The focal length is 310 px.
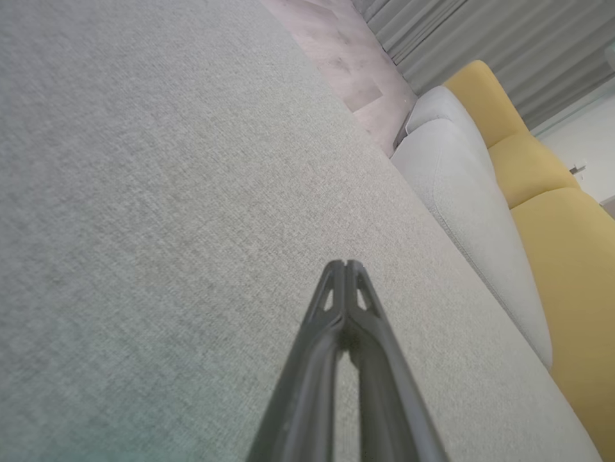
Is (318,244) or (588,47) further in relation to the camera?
(588,47)

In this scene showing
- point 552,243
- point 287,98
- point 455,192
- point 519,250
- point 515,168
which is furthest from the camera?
point 515,168

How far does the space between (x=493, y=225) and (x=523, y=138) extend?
1.891m

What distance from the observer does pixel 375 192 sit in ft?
0.947

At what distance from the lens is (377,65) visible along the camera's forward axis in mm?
2554

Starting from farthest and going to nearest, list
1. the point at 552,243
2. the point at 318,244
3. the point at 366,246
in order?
1. the point at 552,243
2. the point at 366,246
3. the point at 318,244

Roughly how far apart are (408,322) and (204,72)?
0.704 ft

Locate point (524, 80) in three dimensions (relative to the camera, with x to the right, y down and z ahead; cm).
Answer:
(211.5, -148.3, 285.8)

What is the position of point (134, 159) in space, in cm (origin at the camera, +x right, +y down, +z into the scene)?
(-7.5, -3.1, 14.5)

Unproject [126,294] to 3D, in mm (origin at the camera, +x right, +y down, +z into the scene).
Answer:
(-65, 23, 118)

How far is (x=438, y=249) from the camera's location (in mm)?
331

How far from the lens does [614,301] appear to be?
0.730 metres

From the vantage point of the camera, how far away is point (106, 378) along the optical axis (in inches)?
4.09

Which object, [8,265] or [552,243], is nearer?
[8,265]

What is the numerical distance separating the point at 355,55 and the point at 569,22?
2.131 metres

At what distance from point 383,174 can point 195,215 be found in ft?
0.766

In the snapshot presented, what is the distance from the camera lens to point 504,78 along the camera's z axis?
9.573 ft

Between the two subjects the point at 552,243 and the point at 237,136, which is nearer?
the point at 237,136

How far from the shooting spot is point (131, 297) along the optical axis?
11.9cm

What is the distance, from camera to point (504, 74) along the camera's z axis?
9.518 ft

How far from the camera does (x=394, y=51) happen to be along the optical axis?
3.204m

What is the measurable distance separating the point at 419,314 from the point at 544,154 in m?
2.034

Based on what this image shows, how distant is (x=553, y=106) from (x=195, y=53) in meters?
3.808
